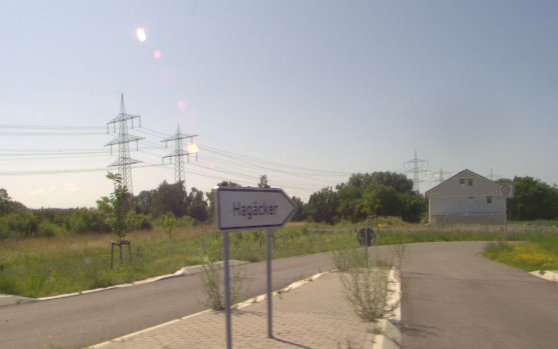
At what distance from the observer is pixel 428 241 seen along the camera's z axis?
121ft

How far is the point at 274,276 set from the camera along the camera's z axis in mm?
14007

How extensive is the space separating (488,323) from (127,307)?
587cm

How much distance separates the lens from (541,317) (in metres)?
8.06

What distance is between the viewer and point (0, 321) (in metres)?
7.11

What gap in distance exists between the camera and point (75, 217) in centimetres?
6208

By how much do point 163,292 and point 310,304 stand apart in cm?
355

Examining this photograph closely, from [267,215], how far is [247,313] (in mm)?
2245

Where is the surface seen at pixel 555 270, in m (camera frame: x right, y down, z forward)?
(8.21, 2.79, 15.26)

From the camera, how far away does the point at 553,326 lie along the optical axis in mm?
7389

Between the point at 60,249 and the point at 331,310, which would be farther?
the point at 60,249

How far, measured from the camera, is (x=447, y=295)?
10.4m

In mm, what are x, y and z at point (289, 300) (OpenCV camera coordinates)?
(191, 2305, 9304)

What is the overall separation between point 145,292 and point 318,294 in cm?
375

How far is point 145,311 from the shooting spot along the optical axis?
8138mm

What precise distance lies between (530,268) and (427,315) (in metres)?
9.64

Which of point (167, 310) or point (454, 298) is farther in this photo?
point (454, 298)

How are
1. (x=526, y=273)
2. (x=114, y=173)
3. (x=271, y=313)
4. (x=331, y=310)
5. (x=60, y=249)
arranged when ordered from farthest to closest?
(x=60, y=249) > (x=114, y=173) > (x=526, y=273) > (x=331, y=310) > (x=271, y=313)

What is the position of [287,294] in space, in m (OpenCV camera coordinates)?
(0.16, 2.37, 10.00)

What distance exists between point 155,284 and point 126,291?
4.61ft

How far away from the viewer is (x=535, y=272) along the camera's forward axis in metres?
15.9

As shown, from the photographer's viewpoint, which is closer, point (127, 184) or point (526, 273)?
point (526, 273)

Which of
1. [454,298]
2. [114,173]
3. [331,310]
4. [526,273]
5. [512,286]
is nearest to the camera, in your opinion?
[331,310]
